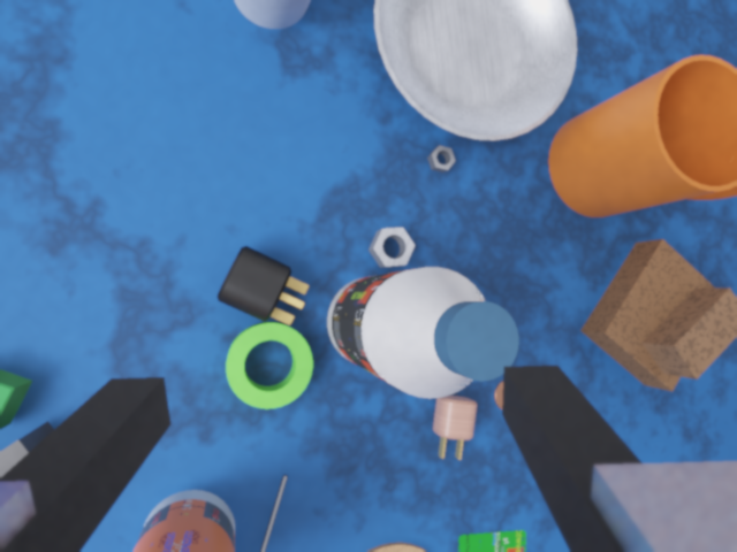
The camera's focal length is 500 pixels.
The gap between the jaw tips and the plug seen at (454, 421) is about 24.0 centimeters.
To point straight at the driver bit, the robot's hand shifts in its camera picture down.
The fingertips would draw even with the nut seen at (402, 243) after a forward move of 23.7 centimeters.
